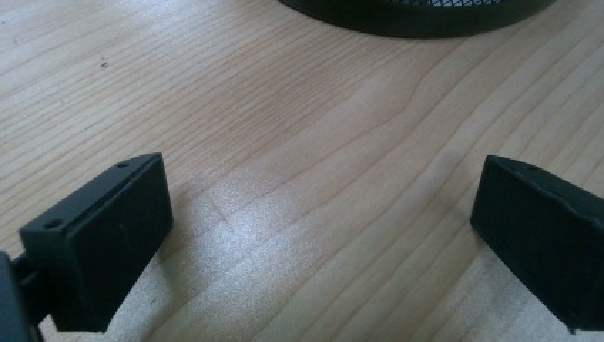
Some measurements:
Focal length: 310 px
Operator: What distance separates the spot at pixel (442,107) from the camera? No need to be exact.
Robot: From the viewpoint of this photo, the spot at pixel (442,107) is 6 in away.
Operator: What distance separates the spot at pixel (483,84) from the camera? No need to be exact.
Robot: From the viewpoint of this photo, the spot at pixel (483,84) is 6 in away.
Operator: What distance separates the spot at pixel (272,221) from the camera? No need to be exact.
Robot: From the viewpoint of this photo, the spot at pixel (272,221) is 5 in away.
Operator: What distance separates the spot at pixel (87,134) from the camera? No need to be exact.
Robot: From the viewpoint of this photo, the spot at pixel (87,134) is 5 in away.
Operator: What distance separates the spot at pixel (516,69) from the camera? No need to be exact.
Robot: From the viewpoint of this photo, the spot at pixel (516,69) is 6 in away.
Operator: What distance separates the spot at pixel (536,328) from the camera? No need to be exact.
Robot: From the viewpoint of this photo, the spot at pixel (536,328) is 4 in away.
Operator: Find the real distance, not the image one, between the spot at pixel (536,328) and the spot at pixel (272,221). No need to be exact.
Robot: The straight-line distance between the spot at pixel (536,328) and the spot at pixel (272,221) is 4 in.
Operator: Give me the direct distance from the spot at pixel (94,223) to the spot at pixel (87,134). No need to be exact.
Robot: The segment joining the spot at pixel (94,223) and the spot at pixel (87,134) has a length of 4 in.
